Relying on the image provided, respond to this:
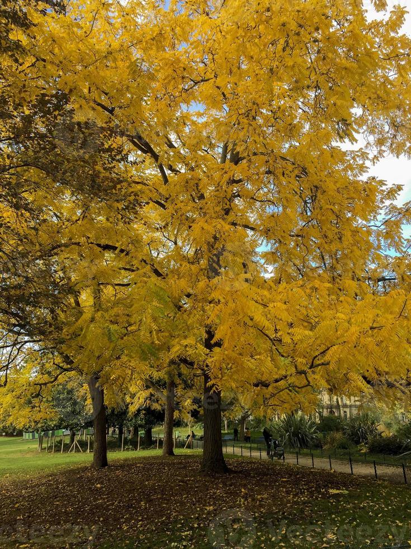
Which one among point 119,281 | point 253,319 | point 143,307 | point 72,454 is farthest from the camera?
point 72,454

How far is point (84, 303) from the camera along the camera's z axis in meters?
15.2

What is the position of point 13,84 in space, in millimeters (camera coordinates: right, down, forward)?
(-2949, -2919, 6051)

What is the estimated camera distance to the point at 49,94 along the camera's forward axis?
6.22 m

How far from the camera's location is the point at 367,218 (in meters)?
7.52

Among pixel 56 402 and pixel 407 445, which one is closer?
pixel 407 445

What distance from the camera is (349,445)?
19641 mm

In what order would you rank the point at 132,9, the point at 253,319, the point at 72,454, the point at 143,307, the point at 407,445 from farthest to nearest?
1. the point at 72,454
2. the point at 407,445
3. the point at 132,9
4. the point at 143,307
5. the point at 253,319

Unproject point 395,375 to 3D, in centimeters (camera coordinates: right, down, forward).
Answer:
(239, 127, 496)

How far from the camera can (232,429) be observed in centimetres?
4628

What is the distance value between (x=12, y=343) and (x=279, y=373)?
30.6ft

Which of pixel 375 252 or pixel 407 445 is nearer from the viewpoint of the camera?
pixel 375 252

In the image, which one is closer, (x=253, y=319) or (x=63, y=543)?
(x=253, y=319)

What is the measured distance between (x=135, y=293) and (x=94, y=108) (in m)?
3.88

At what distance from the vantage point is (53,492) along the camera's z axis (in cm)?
1162

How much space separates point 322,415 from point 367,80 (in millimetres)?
25109

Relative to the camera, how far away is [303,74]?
628 centimetres

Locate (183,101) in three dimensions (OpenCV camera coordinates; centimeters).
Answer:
(-48, -383, 873)

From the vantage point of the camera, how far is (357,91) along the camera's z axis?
7.34m

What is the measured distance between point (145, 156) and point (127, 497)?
882 centimetres

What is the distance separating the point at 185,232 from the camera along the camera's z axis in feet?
26.7

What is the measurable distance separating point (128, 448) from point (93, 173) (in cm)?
2941

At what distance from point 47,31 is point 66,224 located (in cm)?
366
